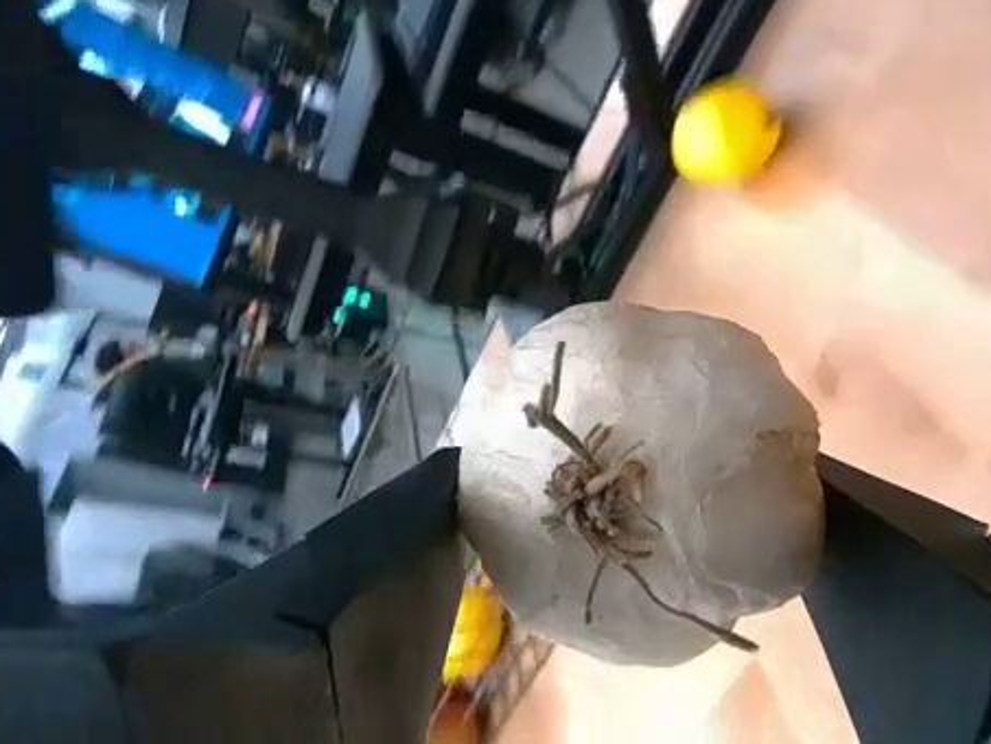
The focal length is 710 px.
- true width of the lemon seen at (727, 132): 2.3 inches
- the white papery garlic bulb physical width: 1.7 inches
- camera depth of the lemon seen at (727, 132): 15.5 inches
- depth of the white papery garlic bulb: 3.2 inches
